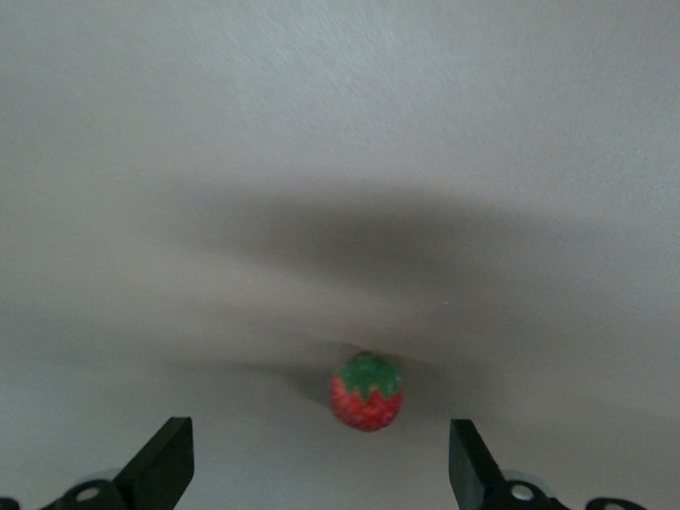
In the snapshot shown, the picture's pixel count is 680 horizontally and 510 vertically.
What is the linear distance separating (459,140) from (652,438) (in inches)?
6.77

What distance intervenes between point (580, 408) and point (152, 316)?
0.678 ft

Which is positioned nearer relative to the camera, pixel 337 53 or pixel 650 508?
pixel 337 53

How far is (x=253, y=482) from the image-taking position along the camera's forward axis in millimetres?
224

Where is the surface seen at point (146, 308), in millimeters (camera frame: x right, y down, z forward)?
(-90, 25, 202)

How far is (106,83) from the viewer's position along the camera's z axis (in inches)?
6.99

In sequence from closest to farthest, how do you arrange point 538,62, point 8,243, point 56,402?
1. point 538,62
2. point 8,243
3. point 56,402

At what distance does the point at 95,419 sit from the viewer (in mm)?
220

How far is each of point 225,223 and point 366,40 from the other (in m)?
0.09

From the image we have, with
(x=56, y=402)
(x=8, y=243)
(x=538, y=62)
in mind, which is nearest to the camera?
(x=538, y=62)

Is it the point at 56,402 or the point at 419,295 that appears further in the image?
the point at 56,402

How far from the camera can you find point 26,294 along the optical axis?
0.20 m

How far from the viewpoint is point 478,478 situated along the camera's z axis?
11.3 cm

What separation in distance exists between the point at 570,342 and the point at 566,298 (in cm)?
2.2

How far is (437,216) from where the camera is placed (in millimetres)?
183

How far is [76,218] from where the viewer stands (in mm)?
193

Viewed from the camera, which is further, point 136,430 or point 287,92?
point 136,430

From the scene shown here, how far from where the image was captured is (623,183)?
17.4 centimetres

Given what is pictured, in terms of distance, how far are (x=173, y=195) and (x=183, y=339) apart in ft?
0.22

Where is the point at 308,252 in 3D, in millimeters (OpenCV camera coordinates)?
(-14, -1, 190)

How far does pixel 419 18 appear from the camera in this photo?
16.4 cm

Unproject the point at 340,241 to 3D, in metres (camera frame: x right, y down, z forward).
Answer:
(0.000, -0.006, 0.188)

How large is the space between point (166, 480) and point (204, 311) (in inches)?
3.30
